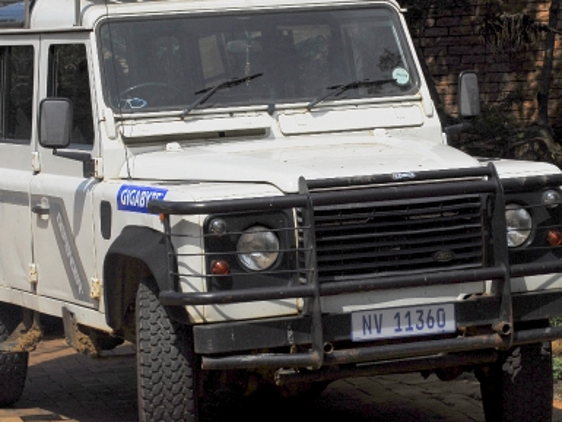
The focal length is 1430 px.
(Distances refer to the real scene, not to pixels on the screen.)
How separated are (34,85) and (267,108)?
4.71 ft

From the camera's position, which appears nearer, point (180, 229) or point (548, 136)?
point (180, 229)

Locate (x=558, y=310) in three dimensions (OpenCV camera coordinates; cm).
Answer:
(125, 45, 641)

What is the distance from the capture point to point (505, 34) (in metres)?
14.3

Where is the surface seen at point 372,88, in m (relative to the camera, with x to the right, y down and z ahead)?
(0.48, -0.64, 7.46)

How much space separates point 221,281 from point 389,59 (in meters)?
2.11

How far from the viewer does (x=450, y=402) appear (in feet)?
27.3

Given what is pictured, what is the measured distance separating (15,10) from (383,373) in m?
3.33

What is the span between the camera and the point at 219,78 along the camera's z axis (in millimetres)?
7259

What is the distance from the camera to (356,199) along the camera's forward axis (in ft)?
19.9

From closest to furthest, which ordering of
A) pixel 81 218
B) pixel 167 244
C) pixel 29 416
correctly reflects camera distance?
pixel 167 244
pixel 81 218
pixel 29 416

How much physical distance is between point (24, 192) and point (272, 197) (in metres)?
2.33

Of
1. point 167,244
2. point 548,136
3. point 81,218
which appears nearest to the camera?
point 167,244

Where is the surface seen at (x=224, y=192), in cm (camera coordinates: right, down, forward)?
(-24, -8, 606)

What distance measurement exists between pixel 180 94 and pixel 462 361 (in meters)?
2.01

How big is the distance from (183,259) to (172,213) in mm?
229

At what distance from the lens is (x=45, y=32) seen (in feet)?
25.3

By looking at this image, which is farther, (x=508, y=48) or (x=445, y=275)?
(x=508, y=48)

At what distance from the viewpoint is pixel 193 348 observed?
6.32 metres

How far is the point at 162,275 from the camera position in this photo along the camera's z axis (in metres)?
6.07

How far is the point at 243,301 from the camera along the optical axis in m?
5.88

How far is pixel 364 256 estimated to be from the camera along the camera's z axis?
612cm

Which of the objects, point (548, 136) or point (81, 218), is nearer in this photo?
point (81, 218)
